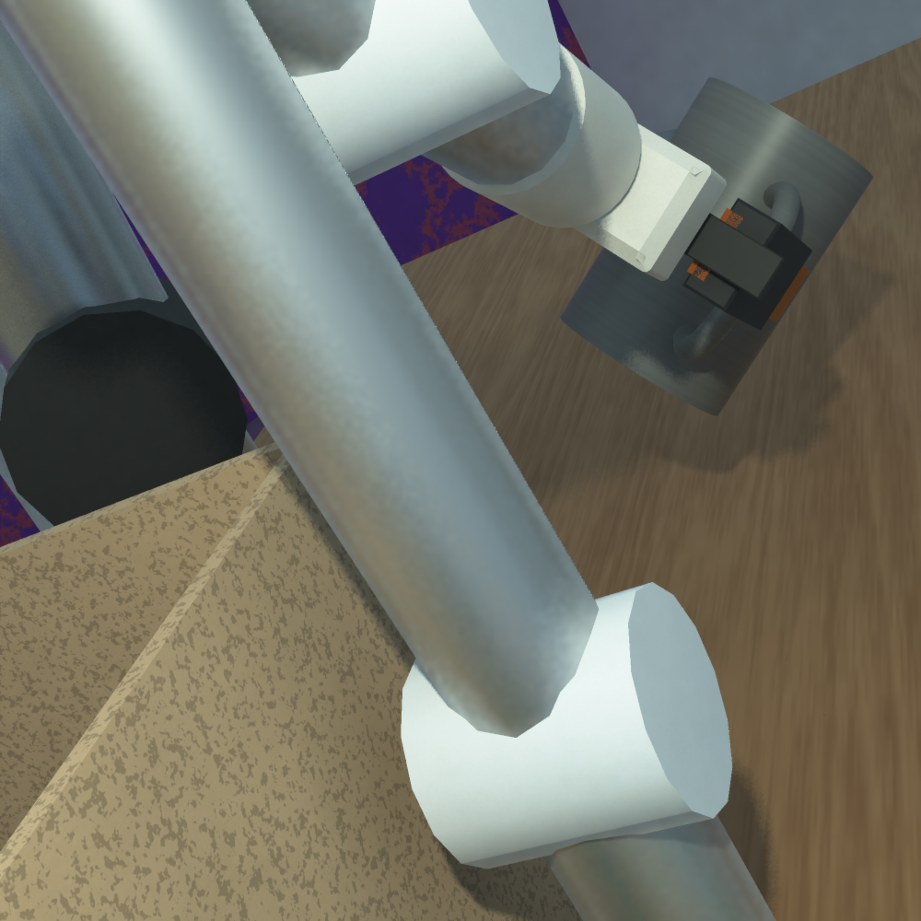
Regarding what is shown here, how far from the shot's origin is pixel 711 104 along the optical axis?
607 mm

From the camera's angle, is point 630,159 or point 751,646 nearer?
point 630,159

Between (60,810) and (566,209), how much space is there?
233 millimetres

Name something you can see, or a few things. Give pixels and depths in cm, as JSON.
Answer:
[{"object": "mug", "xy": [674, 315], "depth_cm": 60.5}]

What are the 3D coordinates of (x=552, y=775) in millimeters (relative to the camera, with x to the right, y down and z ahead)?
(20, 69, 337)

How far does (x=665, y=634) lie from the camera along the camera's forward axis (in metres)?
0.35

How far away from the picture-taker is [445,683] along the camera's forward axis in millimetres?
341

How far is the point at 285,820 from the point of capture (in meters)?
0.34

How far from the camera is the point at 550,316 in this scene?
1.13 metres

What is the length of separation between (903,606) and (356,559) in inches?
13.09

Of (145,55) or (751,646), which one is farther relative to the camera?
(751,646)

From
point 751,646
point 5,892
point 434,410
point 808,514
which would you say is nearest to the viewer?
point 5,892

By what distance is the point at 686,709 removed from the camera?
35.1cm

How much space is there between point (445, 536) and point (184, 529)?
0.422 ft

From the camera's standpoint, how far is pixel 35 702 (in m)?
0.47

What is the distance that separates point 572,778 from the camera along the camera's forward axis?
0.34 m

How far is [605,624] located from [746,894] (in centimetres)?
8.5

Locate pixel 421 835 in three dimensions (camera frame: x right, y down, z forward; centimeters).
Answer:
(-1.0, 9.5, 38.7)
